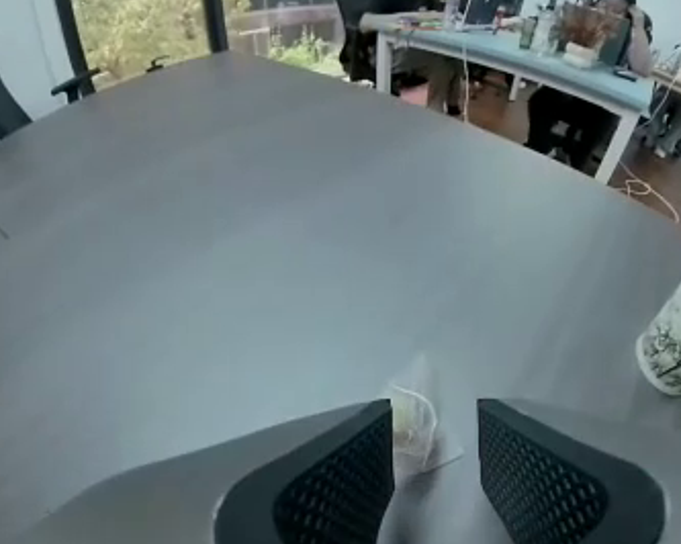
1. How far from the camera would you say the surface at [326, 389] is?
160 millimetres
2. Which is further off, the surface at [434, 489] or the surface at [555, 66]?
The surface at [555, 66]
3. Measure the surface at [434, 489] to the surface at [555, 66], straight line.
1106 millimetres
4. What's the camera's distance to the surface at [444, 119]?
360 millimetres
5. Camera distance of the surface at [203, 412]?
160 millimetres
